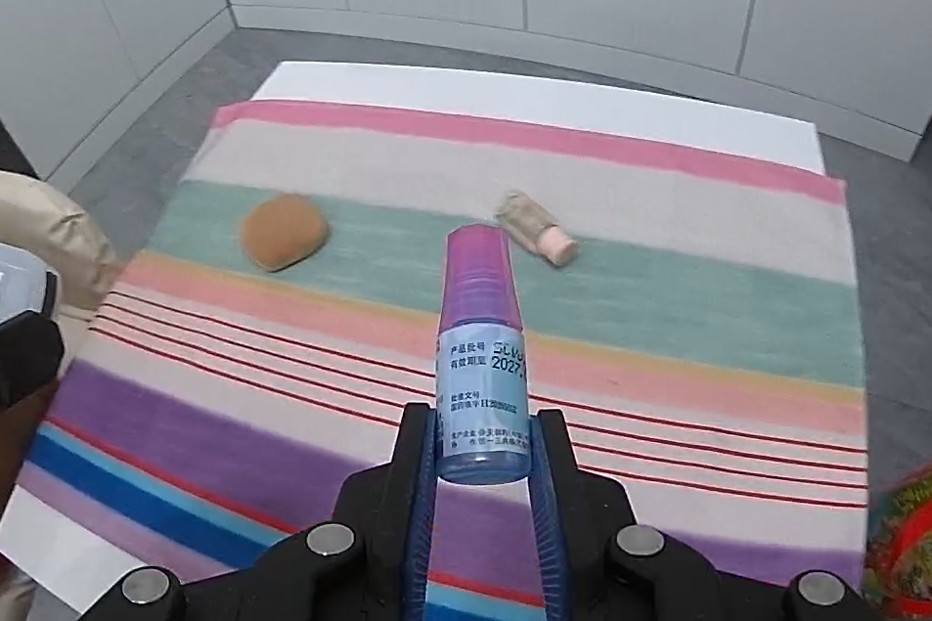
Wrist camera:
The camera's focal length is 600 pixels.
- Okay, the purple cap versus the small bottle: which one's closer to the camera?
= purple cap
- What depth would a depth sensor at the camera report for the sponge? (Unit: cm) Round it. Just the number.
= 43
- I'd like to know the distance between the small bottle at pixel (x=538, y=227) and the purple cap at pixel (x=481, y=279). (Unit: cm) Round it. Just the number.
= 28
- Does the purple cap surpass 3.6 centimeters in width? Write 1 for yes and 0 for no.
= 0
